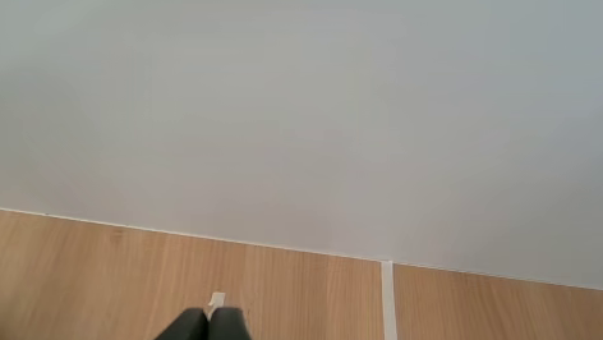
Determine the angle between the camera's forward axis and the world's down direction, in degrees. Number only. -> 42
